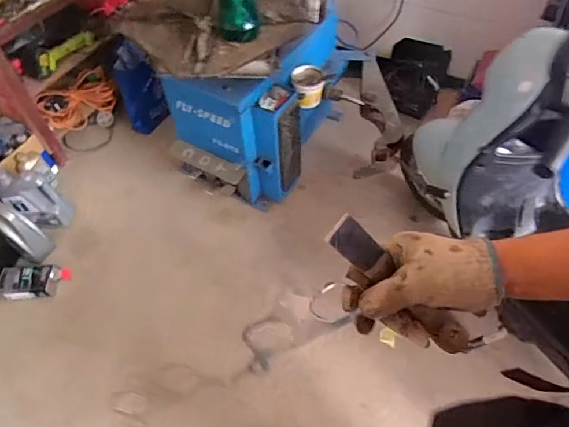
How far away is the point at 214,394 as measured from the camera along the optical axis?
1334 mm

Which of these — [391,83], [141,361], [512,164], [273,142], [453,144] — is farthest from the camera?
[391,83]

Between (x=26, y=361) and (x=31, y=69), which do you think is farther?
(x=31, y=69)

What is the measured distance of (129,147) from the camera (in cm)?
210.7

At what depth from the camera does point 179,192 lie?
1765 mm

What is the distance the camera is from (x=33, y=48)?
1713mm

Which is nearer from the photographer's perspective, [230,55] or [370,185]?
[230,55]

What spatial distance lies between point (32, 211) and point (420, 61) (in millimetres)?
1804

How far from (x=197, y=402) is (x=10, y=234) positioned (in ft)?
2.994

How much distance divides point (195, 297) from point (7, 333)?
26.93 inches

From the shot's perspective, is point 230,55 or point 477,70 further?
point 477,70

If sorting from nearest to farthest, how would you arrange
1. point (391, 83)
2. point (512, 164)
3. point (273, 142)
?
1. point (512, 164)
2. point (273, 142)
3. point (391, 83)

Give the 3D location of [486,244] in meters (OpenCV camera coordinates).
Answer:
(0.184, 0.028, 0.391)

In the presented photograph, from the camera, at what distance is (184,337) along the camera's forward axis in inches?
55.61

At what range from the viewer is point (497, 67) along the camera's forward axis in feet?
3.376

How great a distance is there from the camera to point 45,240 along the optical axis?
1650 mm

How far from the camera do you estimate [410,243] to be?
398 mm

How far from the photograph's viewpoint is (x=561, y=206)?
4.542 feet

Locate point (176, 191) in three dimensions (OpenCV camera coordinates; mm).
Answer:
(-445, -89, 1768)

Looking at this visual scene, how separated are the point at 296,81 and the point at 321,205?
497 mm

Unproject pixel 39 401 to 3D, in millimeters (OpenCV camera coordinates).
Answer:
(-782, 599, 1373)

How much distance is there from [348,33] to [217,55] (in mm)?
1036

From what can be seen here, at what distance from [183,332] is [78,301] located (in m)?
0.421
